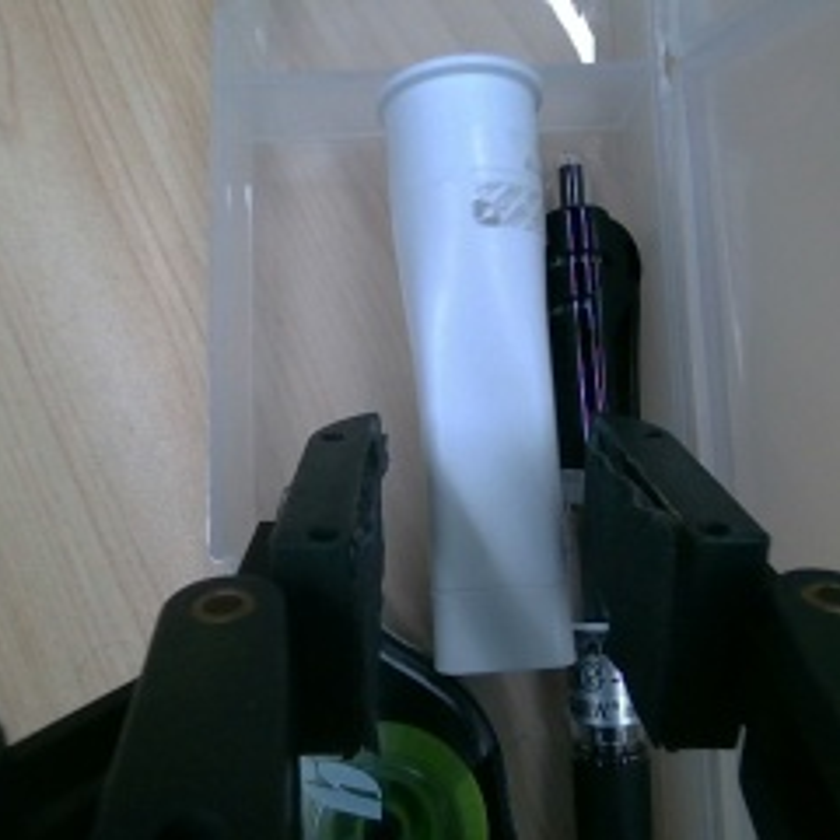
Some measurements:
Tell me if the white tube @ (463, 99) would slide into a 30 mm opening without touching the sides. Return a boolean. True
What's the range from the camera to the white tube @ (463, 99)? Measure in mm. 110 mm
